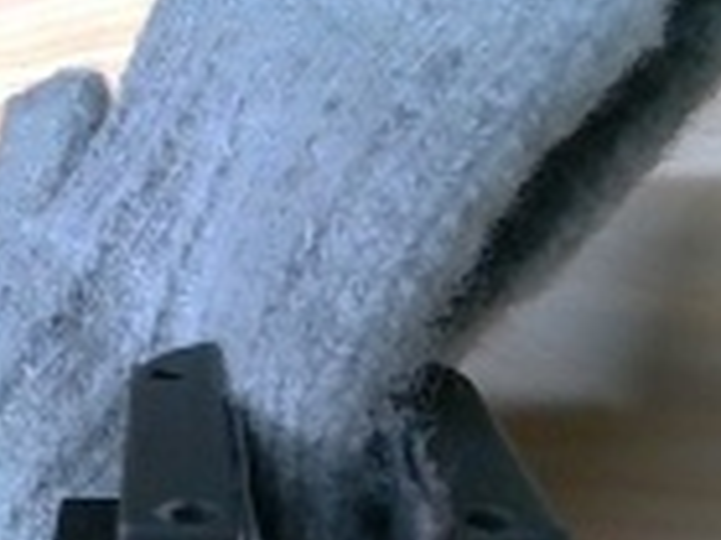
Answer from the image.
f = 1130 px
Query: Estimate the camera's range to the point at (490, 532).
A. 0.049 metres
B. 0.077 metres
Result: B
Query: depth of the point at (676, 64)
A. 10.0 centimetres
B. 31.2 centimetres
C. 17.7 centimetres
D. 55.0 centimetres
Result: A
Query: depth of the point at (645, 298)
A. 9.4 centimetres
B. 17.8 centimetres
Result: B
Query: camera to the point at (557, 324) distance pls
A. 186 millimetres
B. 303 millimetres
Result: A
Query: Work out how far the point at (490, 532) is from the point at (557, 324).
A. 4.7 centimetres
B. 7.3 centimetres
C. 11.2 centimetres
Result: C
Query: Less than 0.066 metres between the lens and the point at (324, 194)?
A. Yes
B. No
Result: B
